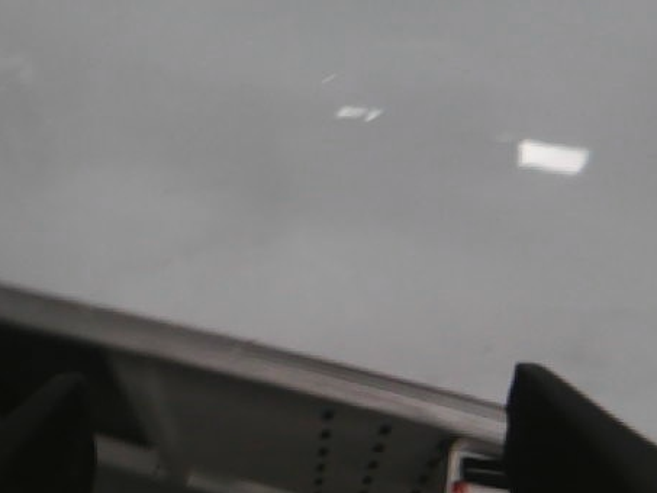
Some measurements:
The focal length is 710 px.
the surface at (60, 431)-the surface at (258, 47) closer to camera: the surface at (60, 431)
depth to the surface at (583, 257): 0.299 m
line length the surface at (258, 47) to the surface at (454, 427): 0.187 m
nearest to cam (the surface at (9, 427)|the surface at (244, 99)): the surface at (9, 427)
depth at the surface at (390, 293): 0.316 m
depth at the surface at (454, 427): 0.323 m
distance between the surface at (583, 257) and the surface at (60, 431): 0.248 m
